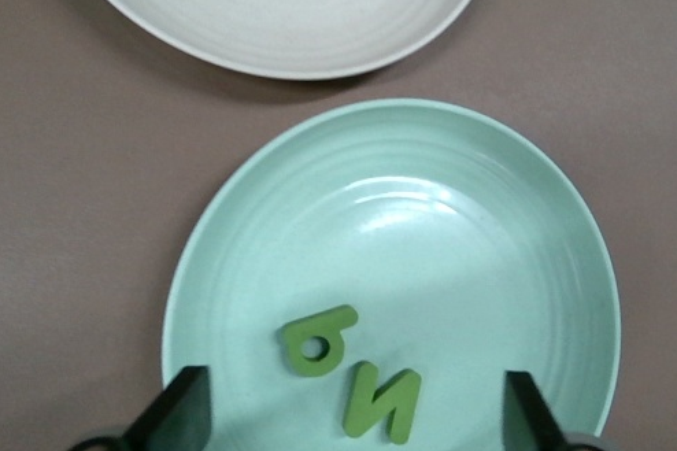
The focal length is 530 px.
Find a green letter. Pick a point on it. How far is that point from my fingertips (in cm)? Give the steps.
Where the fingertips would meet: pixel (357, 398), depth ≈ 16.4 cm
Green letter: pixel (369, 403), depth ≈ 22.6 cm
Ahead = object depth - fingertip depth = 22.6 - 16.4 = 6.2 cm
Right of the fingertips ≈ 0.1 cm
Down from the fingertips ≈ 2.6 cm
Total distance = √(ahead² + right² + down²) = √(6.2² + 0.1² + 2.6²) = 6.7 cm
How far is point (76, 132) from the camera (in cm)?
21.4
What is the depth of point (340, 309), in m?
0.229
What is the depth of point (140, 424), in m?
0.123
